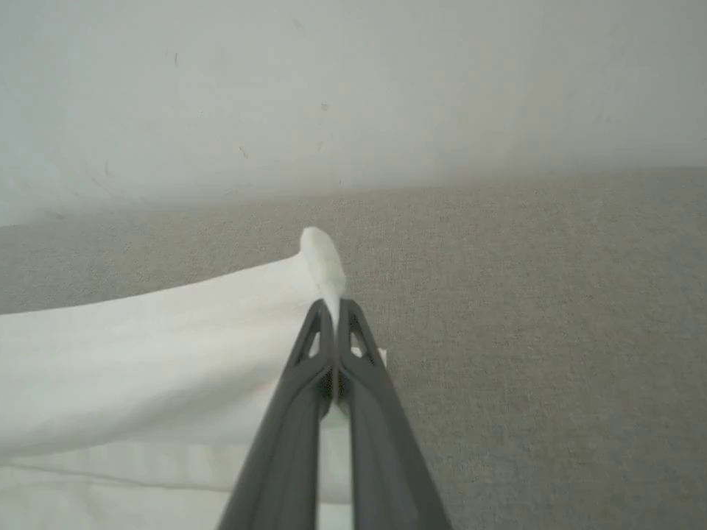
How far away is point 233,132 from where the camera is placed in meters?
0.44

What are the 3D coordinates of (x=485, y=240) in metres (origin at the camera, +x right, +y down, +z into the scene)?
(0.110, -0.021, 0.306)

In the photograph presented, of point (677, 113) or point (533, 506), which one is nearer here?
point (533, 506)

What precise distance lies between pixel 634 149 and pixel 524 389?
1.192 ft

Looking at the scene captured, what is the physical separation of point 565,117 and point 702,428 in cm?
32.1

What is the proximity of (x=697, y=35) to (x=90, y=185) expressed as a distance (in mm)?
759

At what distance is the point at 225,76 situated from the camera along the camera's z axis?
0.38 m

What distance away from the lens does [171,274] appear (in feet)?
1.09

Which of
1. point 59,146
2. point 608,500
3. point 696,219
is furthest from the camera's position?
point 59,146

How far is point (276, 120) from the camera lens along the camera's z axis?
0.42 m

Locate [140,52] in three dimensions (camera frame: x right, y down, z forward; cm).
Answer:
(-22.7, -22.7, 36.5)

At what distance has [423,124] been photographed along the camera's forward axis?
0.41 metres

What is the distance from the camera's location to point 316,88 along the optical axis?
38.8 centimetres

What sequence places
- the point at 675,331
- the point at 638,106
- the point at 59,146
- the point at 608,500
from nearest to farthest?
the point at 608,500 < the point at 675,331 < the point at 638,106 < the point at 59,146

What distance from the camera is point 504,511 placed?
0.18m

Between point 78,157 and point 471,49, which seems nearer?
point 471,49

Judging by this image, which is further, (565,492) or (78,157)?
(78,157)

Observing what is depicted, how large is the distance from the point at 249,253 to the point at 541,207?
0.882 ft

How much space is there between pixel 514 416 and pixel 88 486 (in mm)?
260

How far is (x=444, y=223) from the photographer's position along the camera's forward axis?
1.071ft

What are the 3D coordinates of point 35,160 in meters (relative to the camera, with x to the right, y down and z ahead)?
(-0.472, -0.156, 0.499)

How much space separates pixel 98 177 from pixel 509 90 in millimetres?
565

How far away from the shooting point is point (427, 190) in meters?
0.36
